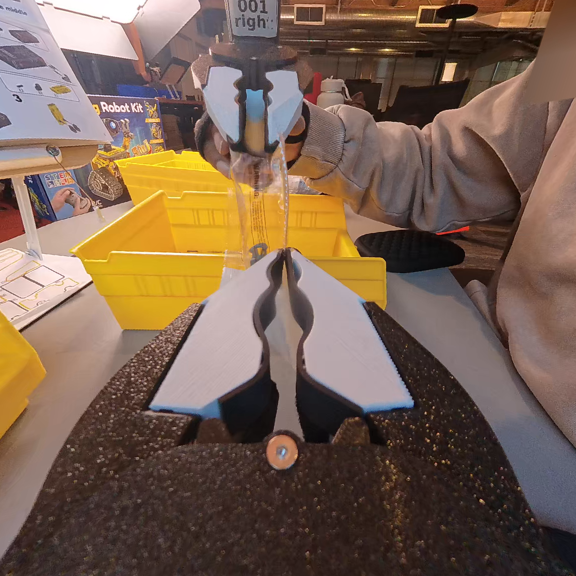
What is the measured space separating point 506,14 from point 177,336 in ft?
25.51

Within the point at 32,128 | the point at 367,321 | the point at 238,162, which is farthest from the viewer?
the point at 32,128

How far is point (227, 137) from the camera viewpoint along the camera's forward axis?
0.16m

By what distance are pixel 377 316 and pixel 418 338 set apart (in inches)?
9.96

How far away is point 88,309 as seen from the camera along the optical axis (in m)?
0.33

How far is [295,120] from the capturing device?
18.2 cm

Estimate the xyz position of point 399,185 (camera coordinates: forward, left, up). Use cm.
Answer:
(38.9, -16.2, 15.1)

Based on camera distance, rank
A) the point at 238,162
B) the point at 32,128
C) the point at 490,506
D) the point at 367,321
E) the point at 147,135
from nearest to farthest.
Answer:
the point at 490,506
the point at 367,321
the point at 238,162
the point at 32,128
the point at 147,135

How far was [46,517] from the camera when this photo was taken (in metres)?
0.05

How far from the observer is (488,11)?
4758mm

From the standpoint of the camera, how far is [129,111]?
2.023 feet

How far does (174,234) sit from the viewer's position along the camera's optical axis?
1.441ft

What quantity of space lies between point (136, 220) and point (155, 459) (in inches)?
13.61

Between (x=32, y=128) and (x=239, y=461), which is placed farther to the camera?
(x=32, y=128)

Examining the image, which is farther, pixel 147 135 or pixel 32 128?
pixel 147 135

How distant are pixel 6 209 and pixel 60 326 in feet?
7.44

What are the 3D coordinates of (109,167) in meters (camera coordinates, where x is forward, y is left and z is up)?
(0.614, 0.407, 0.278)

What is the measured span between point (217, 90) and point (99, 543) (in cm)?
21.8

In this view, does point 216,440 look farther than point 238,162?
No

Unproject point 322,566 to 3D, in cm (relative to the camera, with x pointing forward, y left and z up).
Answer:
(4.1, -0.5, -4.0)

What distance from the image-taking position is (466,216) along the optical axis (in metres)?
0.41

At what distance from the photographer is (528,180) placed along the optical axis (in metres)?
0.33

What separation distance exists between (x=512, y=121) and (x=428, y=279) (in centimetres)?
21.6
